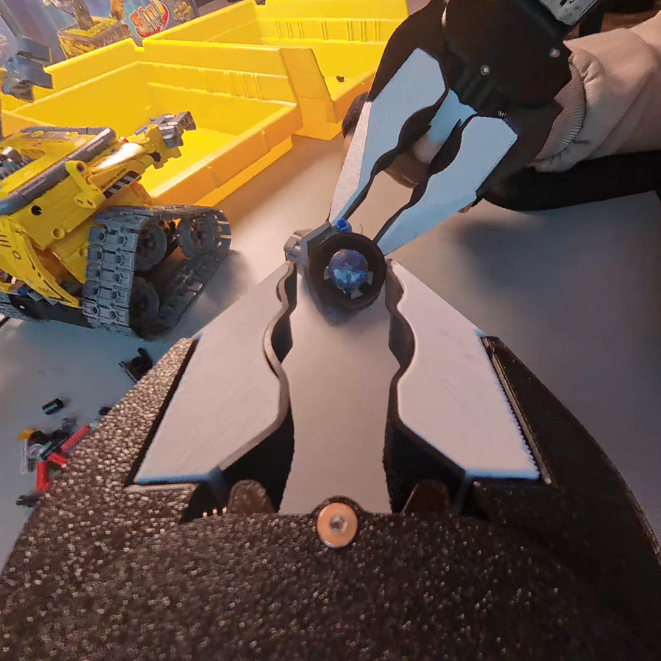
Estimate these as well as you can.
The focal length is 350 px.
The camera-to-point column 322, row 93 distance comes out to 0.364 metres.
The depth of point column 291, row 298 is 0.110 metres.
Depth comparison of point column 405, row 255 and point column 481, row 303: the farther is point column 405, row 255.
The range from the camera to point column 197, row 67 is 0.419 metres.
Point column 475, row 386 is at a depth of 0.080 metres.
